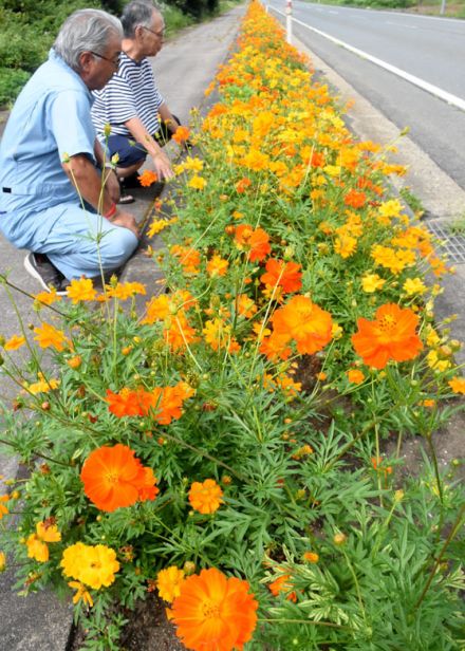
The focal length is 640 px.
Question: I'm trying to tell which is farther from the camera, point (289, 322) or the person's shoe seen at (45, 273).
Answer: The person's shoe seen at (45, 273)

Question: Distance from the black and white striped shirt seen at (128, 98) to the person's shoe seen at (45, 273) in centimeters?
Answer: Around 84 centimeters

Question: nearer the camera? point (107, 557) or the black and white striped shirt seen at (128, 98)
Answer: Point (107, 557)

Question: does the camera sit more than 300 centimeters from point (42, 122)
Return a boolean.
Answer: False

Question: i need the depth for point (10, 205)
Give it in centimeters.
Answer: Around 205 centimeters

Question: how far away is point (107, 557) from point (10, 205)
Give it in centimeters.
Answer: Around 128 centimeters

Question: Say how far point (289, 322) is from point (42, 122). Give it in centimeters.
Answer: Around 117 centimeters

